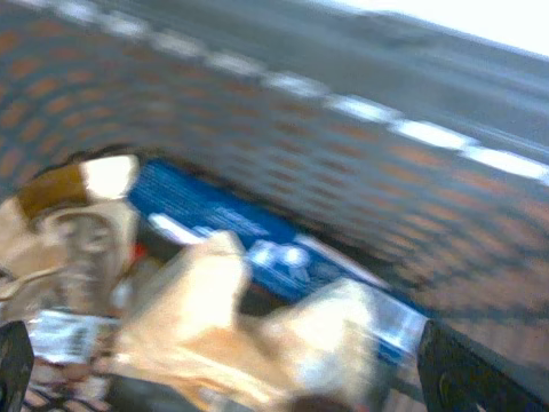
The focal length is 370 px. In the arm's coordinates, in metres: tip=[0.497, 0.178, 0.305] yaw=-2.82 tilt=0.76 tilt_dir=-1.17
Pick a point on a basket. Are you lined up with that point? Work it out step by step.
Basket: at (408, 144)
Where the gripper would land if lowered vertically: (250, 334)
Error right in the image ≈ 0.090 m
Error up in the image ≈ 0.099 m
Image right, in the arm's axes = (cos(yaw), sin(yaw)) = (cos(-2.82), sin(-2.82)) = (-0.949, -0.316)
Image up, in the arm's axes = (-sin(yaw), cos(yaw)) = (0.316, -0.949)
Move = error right * image right + error up * image up = 0.090 * (-0.949, -0.316) + 0.099 * (0.316, -0.949) = (-0.054, -0.122) m
Goal = tip + move = (0.497, 0.178) + (-0.054, -0.122) = (0.443, 0.056) m
Distance to move = sqrt((-0.054)^2 + (-0.122)^2) = 0.133 m
Lined up (within 0.02 m)? 0.133 >= 0.02, so no
